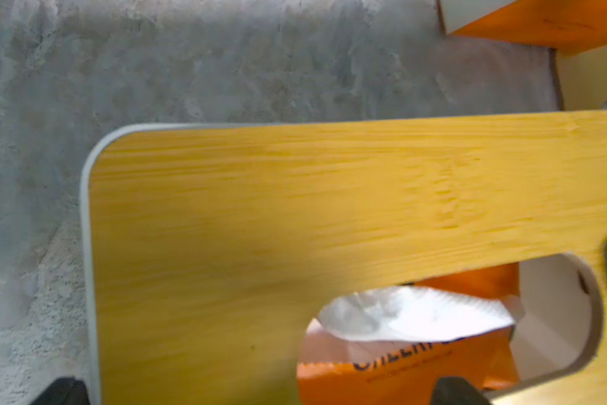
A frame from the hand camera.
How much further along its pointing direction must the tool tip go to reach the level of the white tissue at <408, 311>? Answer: around 3.3 centimetres
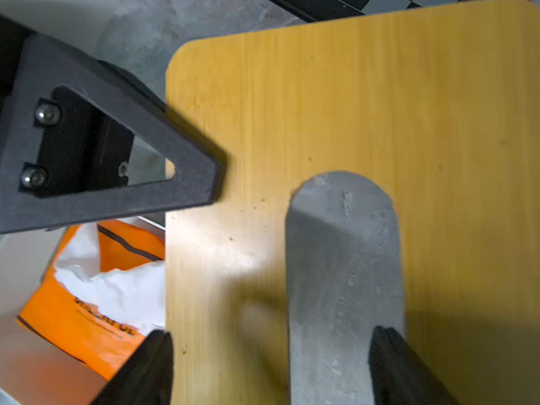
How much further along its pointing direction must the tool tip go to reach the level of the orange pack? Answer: around 8.7 centimetres
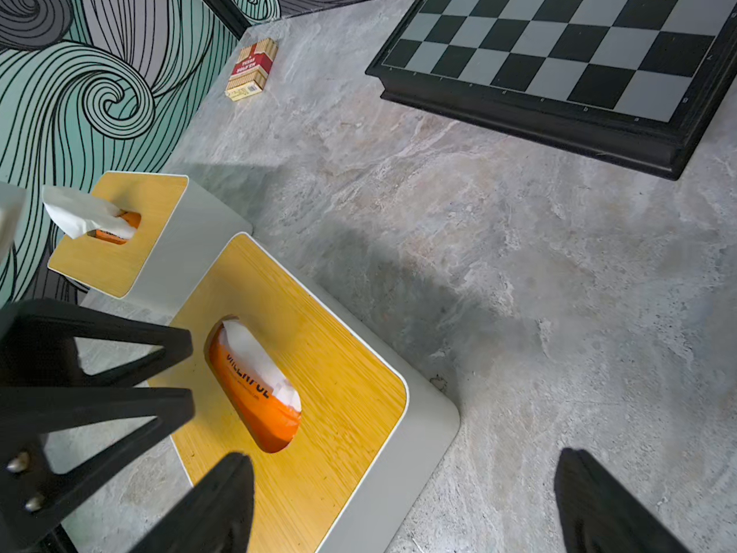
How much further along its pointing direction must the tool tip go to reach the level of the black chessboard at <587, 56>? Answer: around 26.9 centimetres
